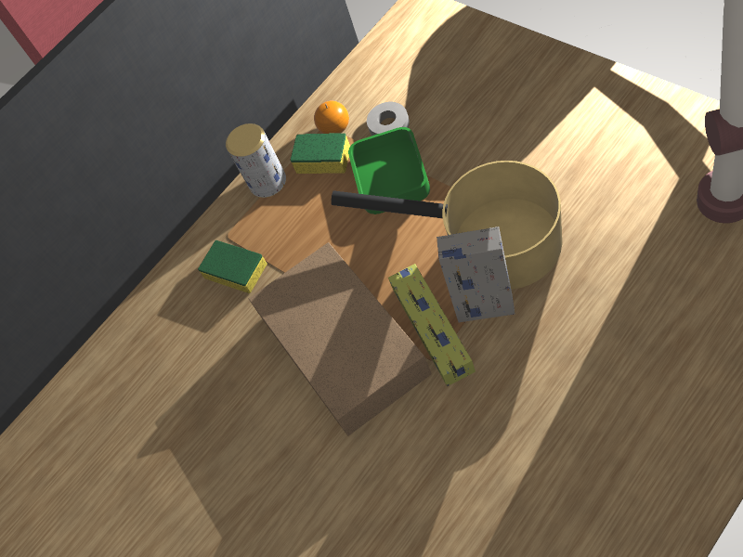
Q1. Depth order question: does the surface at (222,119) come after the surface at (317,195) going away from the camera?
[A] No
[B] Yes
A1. B

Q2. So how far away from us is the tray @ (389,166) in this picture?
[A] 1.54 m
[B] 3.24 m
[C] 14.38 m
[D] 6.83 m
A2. A

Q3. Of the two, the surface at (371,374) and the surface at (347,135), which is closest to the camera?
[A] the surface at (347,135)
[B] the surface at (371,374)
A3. B

